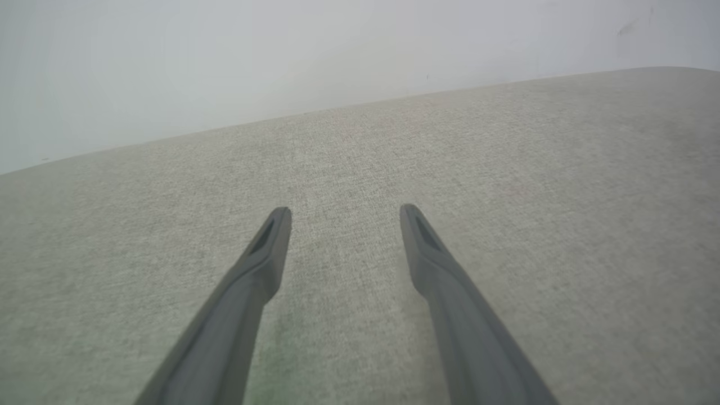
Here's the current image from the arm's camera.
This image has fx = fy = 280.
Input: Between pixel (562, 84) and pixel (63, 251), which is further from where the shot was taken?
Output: pixel (562, 84)
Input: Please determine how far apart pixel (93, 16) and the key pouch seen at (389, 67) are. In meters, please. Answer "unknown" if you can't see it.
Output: unknown
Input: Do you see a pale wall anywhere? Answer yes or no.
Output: yes
